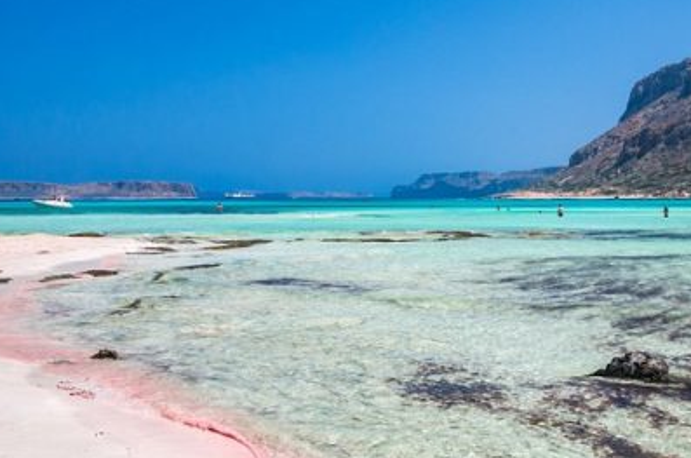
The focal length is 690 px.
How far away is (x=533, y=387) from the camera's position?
10783mm

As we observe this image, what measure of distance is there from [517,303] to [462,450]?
37.6 feet

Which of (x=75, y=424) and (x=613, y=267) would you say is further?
(x=613, y=267)

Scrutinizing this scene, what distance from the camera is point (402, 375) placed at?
11994mm

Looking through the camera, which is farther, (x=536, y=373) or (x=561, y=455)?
(x=536, y=373)

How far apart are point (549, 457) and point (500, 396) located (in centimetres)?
266

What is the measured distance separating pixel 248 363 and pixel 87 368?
269cm

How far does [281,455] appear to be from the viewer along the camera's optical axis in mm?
8353

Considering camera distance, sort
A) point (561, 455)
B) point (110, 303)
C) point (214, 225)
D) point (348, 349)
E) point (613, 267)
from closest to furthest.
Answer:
point (561, 455), point (348, 349), point (110, 303), point (613, 267), point (214, 225)

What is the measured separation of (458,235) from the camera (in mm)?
51201

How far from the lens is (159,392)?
1130 cm

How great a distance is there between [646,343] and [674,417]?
494cm

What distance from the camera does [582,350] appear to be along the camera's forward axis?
13.1m

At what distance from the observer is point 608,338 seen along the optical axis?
555 inches

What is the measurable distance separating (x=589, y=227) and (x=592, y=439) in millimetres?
55111

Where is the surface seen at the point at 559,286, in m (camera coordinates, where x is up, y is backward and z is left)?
(-1.94, -22.20, -7.19)

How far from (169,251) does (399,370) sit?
3058 cm

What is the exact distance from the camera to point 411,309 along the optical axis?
62.4 ft

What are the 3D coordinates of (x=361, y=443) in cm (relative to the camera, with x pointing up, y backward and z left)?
(-270, -862, -22)

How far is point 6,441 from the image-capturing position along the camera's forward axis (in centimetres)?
834

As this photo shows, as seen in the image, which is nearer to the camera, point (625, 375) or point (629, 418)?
point (629, 418)

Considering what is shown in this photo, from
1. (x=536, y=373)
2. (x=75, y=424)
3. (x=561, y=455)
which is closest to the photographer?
(x=561, y=455)

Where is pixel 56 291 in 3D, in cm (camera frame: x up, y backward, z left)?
(-208, -2392, 912)
